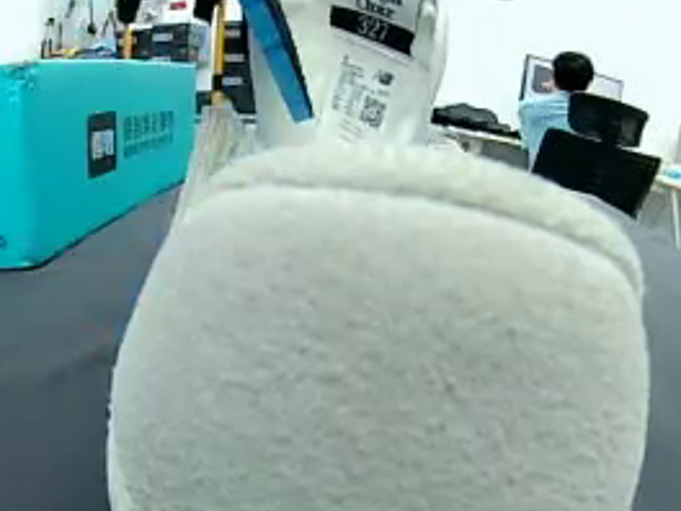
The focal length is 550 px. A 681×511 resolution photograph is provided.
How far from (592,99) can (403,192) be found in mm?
1931

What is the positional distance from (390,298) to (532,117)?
2390 millimetres

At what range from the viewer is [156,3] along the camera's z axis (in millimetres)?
2888

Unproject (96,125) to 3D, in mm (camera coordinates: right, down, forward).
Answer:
(-208, -126, 440)

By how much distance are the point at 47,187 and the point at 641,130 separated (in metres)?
1.882

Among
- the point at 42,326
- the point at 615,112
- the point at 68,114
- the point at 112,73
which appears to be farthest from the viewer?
the point at 615,112

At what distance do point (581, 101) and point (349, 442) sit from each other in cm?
196.4

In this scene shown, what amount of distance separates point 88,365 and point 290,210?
0.223m

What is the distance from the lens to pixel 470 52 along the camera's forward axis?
295.8 cm

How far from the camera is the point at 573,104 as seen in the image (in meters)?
1.763

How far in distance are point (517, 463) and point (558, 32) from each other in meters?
3.409

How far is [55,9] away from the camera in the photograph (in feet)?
9.813

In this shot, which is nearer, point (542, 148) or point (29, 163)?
point (29, 163)

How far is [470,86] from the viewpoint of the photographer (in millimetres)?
3023

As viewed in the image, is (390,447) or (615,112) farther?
(615,112)

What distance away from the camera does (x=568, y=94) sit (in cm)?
193.6

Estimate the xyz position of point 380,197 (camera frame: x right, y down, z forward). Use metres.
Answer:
(0.004, -0.006, 0.052)

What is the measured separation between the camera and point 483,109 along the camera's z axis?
9.364ft

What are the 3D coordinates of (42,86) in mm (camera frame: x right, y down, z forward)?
(-210, -138, 346)

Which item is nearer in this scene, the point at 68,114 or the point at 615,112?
the point at 68,114

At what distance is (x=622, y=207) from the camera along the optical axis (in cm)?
180.5

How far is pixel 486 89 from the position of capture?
302.0 centimetres

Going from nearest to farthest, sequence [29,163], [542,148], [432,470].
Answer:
[432,470], [29,163], [542,148]
